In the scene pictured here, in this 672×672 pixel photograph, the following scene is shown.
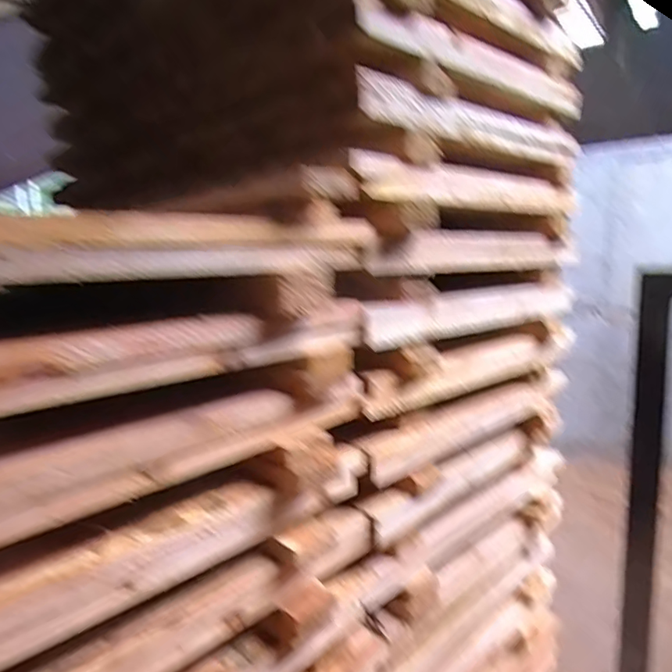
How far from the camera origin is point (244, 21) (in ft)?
2.336

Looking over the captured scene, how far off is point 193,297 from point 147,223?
65mm

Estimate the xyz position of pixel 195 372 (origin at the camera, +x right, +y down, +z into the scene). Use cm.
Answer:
(-10.6, 2.7, 39.7)

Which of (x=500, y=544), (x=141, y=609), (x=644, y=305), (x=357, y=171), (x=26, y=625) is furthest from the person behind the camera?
(x=500, y=544)

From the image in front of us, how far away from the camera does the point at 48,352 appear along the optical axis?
319 mm

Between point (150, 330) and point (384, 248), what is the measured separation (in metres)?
0.258

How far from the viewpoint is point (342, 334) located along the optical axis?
507mm

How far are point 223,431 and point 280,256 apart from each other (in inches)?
5.83

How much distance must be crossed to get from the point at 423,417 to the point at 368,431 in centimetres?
9.0

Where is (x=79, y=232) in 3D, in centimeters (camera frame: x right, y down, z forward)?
(-16.0, -6.4, 32.6)

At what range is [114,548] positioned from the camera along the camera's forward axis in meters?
0.372

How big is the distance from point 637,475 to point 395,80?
1.825ft

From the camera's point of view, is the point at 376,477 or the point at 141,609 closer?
the point at 141,609

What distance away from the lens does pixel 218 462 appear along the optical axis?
0.417 m

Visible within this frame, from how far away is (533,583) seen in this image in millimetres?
890

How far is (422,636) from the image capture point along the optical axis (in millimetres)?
648

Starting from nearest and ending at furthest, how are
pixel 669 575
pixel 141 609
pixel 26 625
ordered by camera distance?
pixel 26 625, pixel 141 609, pixel 669 575

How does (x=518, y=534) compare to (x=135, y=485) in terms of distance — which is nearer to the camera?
(x=135, y=485)

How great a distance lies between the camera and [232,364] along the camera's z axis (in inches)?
16.48

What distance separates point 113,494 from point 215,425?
0.090 m

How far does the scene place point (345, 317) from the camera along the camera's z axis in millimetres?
520

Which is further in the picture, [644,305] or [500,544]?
[500,544]

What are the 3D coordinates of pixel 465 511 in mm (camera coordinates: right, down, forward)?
(176, 239, 715)
